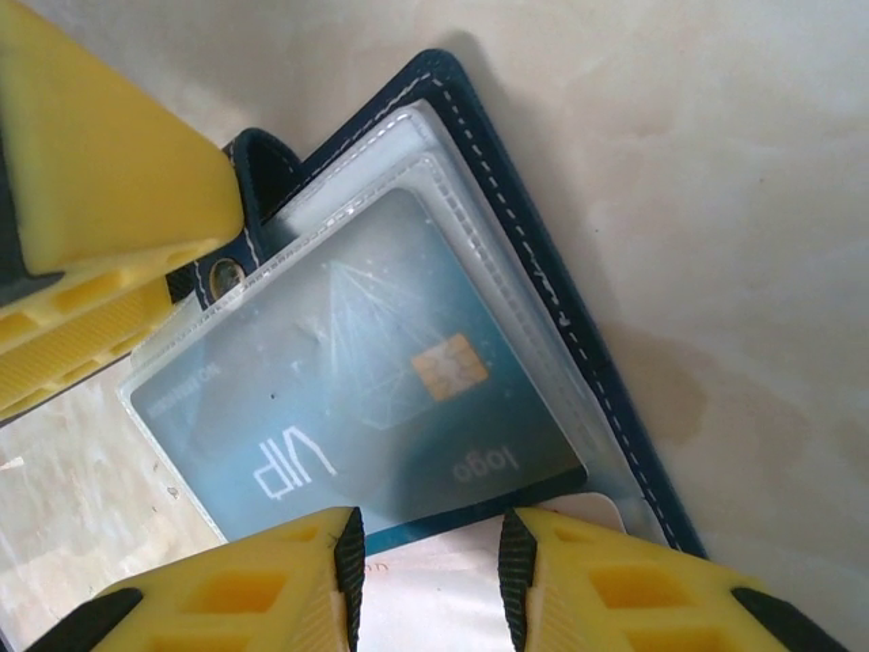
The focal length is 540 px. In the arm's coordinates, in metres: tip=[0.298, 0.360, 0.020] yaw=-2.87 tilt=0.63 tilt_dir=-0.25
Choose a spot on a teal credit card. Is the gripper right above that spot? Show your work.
Teal credit card: at (363, 381)
Where the gripper would land: (445, 527)
Gap right in the image ≈ -0.013 m
Gap up in the image ≈ 0.027 m
Image right, in the arm's axes = (cos(yaw), sin(yaw)) = (cos(-2.87), sin(-2.87)) = (-0.963, -0.268)
Image up, in the arm's axes = (-sin(yaw), cos(yaw)) = (0.268, -0.963)
Move = gap right × image right + gap up × image up = -0.013 × (-0.963, -0.268) + 0.027 × (0.268, -0.963) = (0.020, -0.023) m
New position = tip + move = (0.298, 0.360) + (0.020, -0.023) = (0.318, 0.337) m
Length of the move = √(0.020² + (-0.023)²) = 0.030 m
Lined up (within 0.02 m)? 0.030 ≥ 0.02, so no
